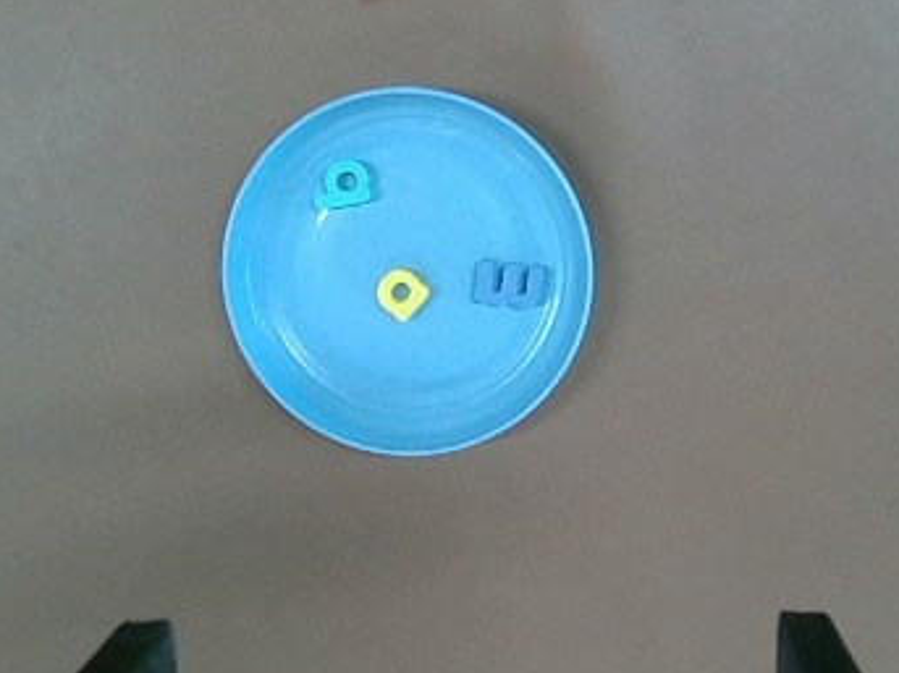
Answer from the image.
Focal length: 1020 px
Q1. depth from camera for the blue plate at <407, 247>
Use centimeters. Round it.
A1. About 56 centimeters.

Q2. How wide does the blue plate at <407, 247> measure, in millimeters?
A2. I'd put it at 197 millimeters.

